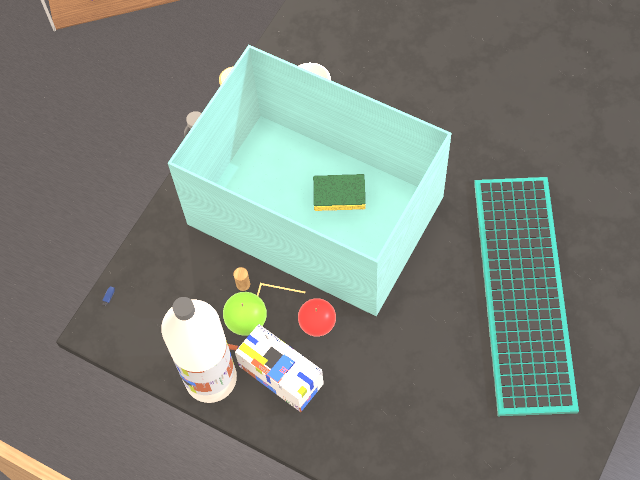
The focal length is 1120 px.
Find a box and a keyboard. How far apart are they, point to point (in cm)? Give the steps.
Box: at (279, 367), depth ≈ 180.3 cm
Keyboard: at (524, 298), depth ≈ 189.9 cm
Offset across the image ≈ 42.5 cm
Depth offset = 189.9 - 180.3 = 9.6 cm
Straight-line distance = √(offset across the image² + depth offset²) = √(42.5² + 9.6²) = 43.6 cm
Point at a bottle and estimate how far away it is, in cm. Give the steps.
Location: (199, 349)
Edges: (172, 358), (225, 340)
Size in the image = √((225 - 172)² + (358 - 340)²) = 56 px
Real size ≈ 8.3 cm
Distance from the camera = focal length × real size / size in the image = 1120 × 8.3 / 56 = 166.0 cm
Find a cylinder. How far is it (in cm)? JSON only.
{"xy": [241, 279], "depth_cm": 190.1}
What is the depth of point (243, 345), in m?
1.822
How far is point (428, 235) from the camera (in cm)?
197.6
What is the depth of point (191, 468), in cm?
273.6
